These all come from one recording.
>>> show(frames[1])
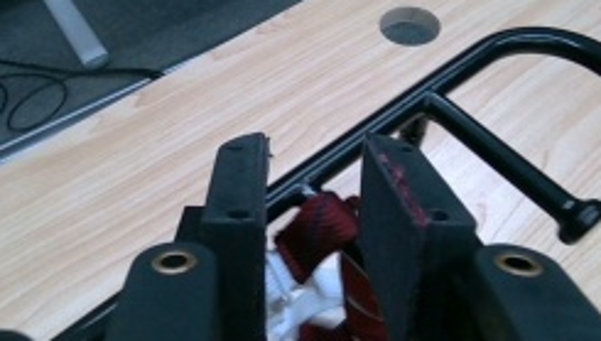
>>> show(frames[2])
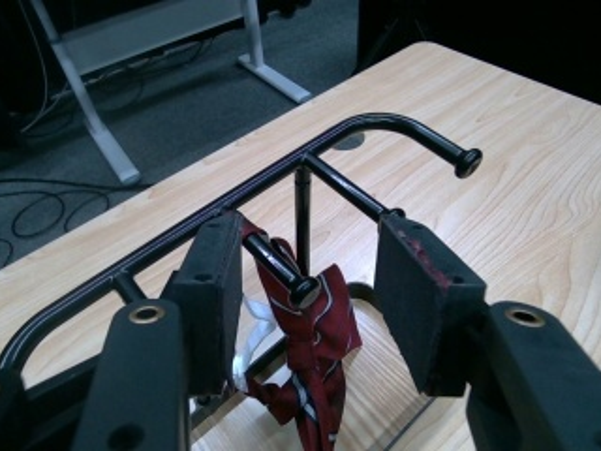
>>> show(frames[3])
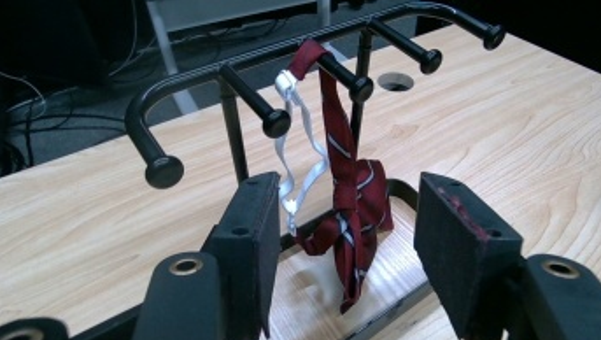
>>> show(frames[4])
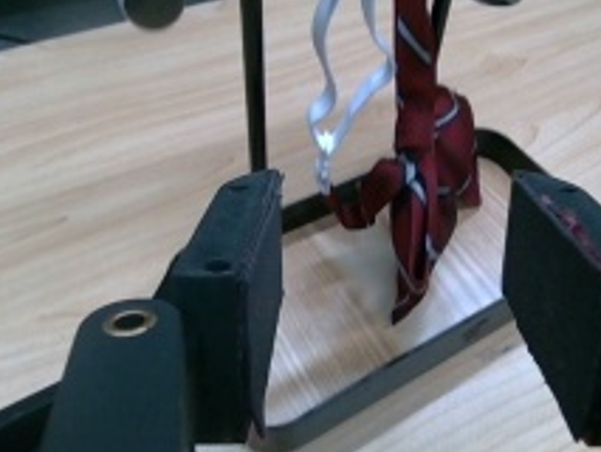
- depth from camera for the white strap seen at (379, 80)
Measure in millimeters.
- approx. 240mm
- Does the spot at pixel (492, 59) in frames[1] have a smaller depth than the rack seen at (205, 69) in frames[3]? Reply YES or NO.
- YES
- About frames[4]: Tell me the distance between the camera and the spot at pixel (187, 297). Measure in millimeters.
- approx. 76mm
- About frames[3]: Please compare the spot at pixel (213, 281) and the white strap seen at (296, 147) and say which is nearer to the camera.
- the spot at pixel (213, 281)
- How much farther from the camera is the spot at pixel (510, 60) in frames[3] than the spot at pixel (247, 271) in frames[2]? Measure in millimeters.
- 184mm
